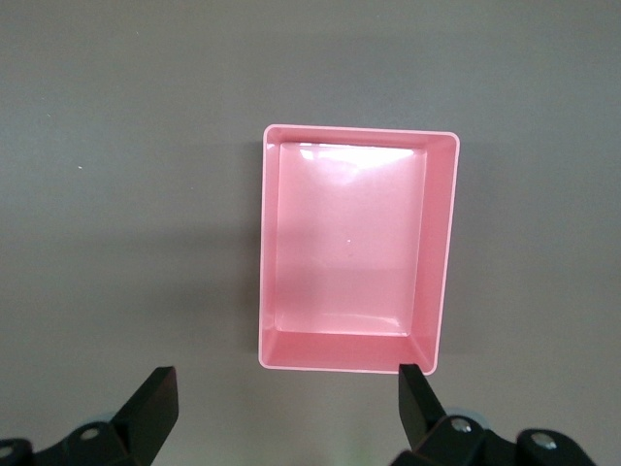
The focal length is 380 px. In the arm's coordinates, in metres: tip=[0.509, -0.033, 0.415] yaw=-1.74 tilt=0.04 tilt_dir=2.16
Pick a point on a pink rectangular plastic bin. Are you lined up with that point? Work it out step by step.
Pink rectangular plastic bin: pixel (359, 199)
Where the gripper would land: (311, 233)
Offset right in the image ~ 0.072 m
Offset up in the image ~ 0.052 m
Image right, in the arm's axes = (cos(yaw), sin(yaw)) = (cos(-1.74), sin(-1.74)) = (-0.168, -0.986)
Image up, in the arm's axes = (-sin(yaw), cos(yaw)) = (0.986, -0.168)
Move = offset right * image right + offset up * image up = 0.072 * (-0.168, -0.986) + 0.052 * (0.986, -0.168) = (0.039, -0.080) m
New position = tip + move = (0.509, -0.033) + (0.039, -0.080) = (0.548, -0.113) m
Distance to move = sqrt(0.039**2 + (-0.080)**2) = 0.089 m
Lined up (within 0.02 m)? 0.089 >= 0.02, so no
